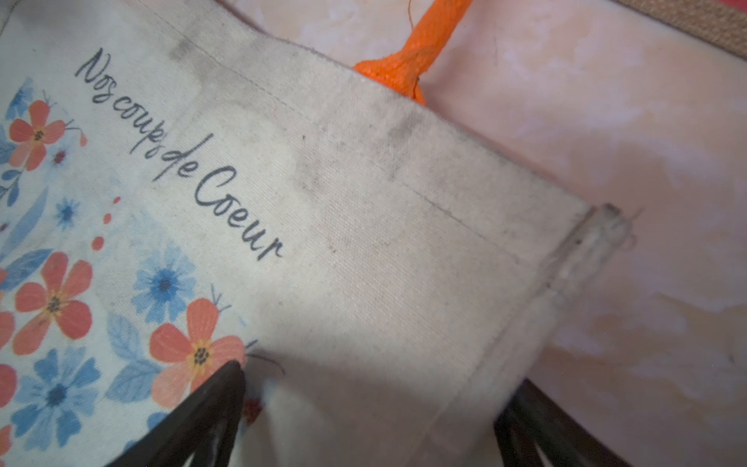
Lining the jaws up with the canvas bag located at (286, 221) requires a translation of 3.1 centimetres to the left and 4.3 centimetres up.
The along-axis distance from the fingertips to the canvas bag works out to 3.0 centimetres.
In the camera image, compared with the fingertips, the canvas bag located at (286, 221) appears higher.
